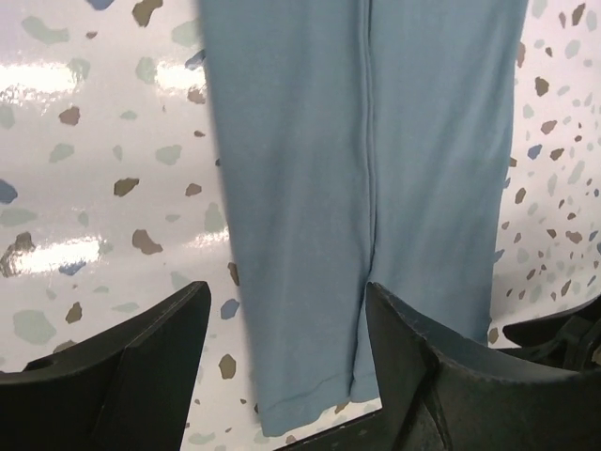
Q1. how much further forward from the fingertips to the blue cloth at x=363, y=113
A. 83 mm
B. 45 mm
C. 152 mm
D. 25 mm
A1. C

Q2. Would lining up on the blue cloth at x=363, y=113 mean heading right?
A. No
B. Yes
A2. B

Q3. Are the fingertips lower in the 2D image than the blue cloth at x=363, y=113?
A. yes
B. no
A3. A

